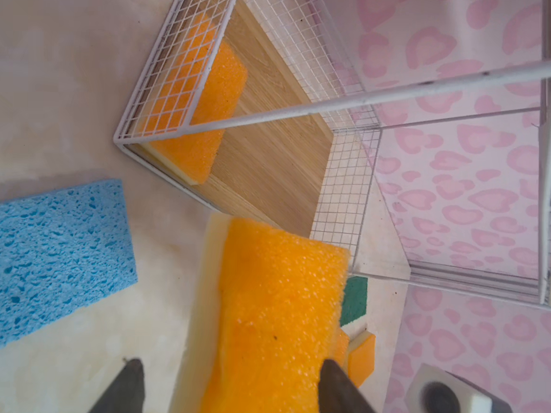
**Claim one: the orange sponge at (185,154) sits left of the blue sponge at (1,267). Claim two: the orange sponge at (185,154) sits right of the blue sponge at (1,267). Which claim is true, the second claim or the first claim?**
The second claim

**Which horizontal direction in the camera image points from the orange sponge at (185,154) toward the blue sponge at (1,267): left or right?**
Left

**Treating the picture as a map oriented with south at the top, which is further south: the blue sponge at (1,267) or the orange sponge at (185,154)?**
The orange sponge

